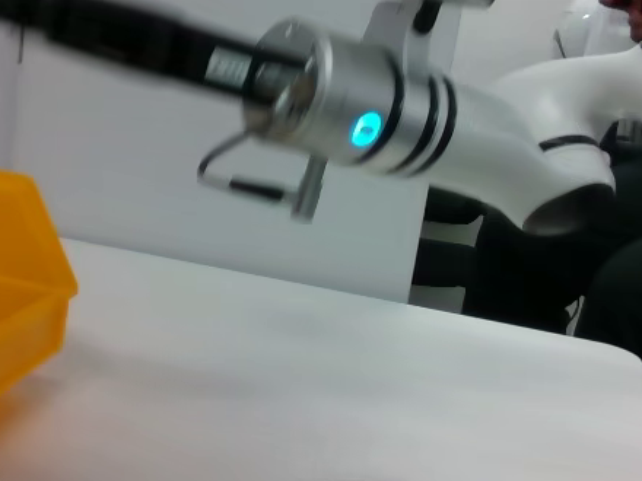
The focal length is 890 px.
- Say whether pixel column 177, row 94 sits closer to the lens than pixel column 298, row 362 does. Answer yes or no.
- no
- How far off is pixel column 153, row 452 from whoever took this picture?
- 46 cm
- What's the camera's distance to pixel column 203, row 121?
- 82 cm
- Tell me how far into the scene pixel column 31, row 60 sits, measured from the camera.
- 83 cm
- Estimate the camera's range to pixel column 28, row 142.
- 84 cm
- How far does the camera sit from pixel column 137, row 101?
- 82 cm
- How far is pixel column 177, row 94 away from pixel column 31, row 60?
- 15 cm
